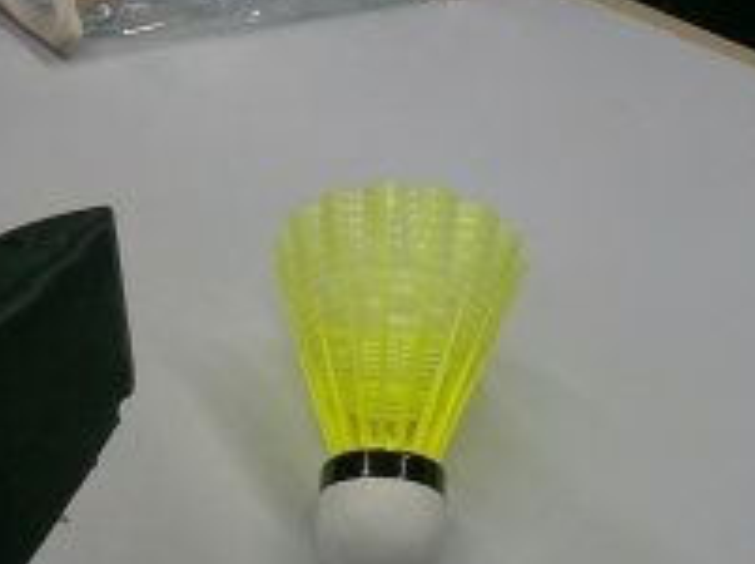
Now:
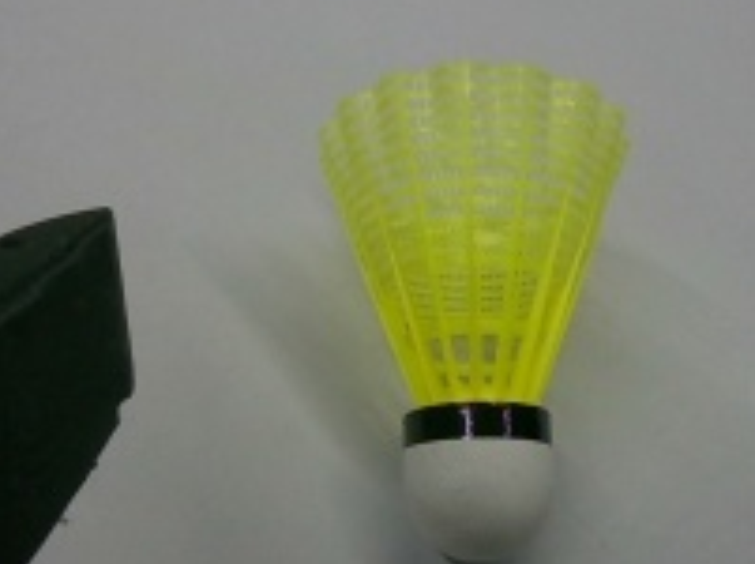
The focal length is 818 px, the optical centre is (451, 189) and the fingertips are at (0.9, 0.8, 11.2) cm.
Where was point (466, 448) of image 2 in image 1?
[369, 485]
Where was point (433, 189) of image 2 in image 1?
[359, 279]
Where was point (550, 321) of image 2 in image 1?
[449, 393]
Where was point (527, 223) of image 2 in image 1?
[432, 310]
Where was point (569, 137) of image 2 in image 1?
[470, 247]
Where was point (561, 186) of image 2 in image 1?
[461, 283]
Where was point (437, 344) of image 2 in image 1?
[353, 404]
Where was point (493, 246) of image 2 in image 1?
[404, 325]
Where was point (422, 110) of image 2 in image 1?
[355, 219]
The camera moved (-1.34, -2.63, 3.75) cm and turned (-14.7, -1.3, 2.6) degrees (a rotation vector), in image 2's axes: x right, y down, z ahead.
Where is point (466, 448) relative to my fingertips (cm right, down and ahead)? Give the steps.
Match in image 1: (369, 485)
Lens distortion: small
Without the rotation = (369, 485) rotated by (14.7, 1.3, -2.6) degrees = (400, 266)
Parallax in y = 266 - 448 = -182 px
Pixels from centre = 266 - 189 = 77 px
Depth = (focal length * move down - pixels from centre * move ahead) / parallax = (818 * (-2.63) - 77 * 3.75) / (-182) = (-2151.34 - 288.75) / (-182) = -2440.09 / (-182) = 13.4 cm
Right of the camera = (x - centre x) * depth / focal length = (466 - 451) * 13.4 / 818 = 0.2 cm
Down from the camera = (y - centre y) * depth / focal length = (448 - 189) * 13.4 / 818 = 4.2 cm
From the fingertips = (right, down, depth) - fingertips = (0.2, 4.2, 13.4) - (0.9, 0.8, 11.2) = (-0.7, 3.4, 2.2) cm
Between the fingers? no
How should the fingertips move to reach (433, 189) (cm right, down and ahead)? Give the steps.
Match in image 1: (359, 279)
Lens distortion: small
Without the rotation = (359, 279) rotated by (14.7, 1.3, -2.6) degrees = (377, 72)
Parallax in y = 72 - 189 = -117 px
Pixels from centre = 72 - 189 = -117 px
Depth = (focal length * move down - pixels from centre * move ahead) / parallax = (818 * (-2.63) - (-117) * 3.75) / (-117) = (-2151.34 - (-438.75)) / (-117) = -1712.59 / (-117) = 14.6 cm
Right of the camera = (x - centre x) * depth / focal length = (433 - 451) * 14.6 / 818 = -0.3 cm
Down from the camera = (y - centre y) * depth / focal length = (189 - 189) * 14.6 / 818 = 0.0 cm
From the fingertips = (right, down, depth) - fingertips = (-0.3, 0.0, 14.6) - (0.9, 0.8, 11.2) = (-1.2, -0.8, 3.4) cm
Between the fingers? no
